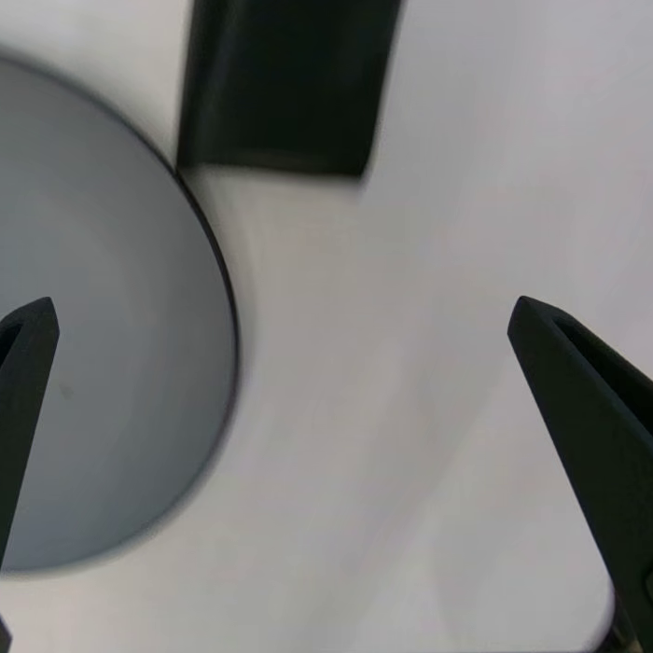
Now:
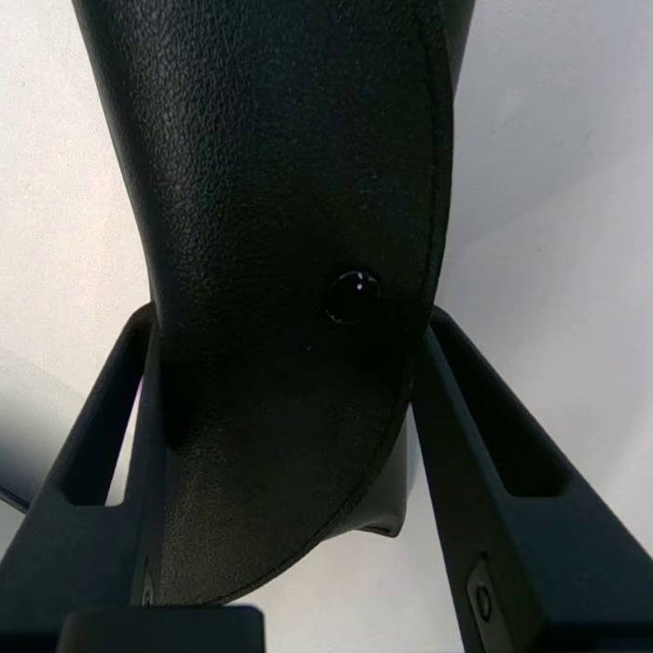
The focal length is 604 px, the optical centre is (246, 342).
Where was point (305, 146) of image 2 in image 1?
out of view
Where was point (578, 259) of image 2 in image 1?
out of view
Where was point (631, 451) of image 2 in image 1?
[549, 101]
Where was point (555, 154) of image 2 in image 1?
out of view
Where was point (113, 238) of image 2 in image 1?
out of view
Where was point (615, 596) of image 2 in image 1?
on the gripper
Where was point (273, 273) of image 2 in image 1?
out of view
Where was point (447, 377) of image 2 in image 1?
on the gripper
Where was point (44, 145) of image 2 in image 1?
out of view
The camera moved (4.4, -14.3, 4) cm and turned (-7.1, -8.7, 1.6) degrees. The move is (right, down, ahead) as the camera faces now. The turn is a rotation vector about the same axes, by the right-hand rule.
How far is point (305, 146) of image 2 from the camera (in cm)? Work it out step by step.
Match in image 1: out of view, so can't triangulate
Estimated depth ≈ 10.1 cm
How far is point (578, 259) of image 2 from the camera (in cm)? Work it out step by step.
Match in image 1: out of view, so can't triangulate
Estimated depth ≈ 12.8 cm
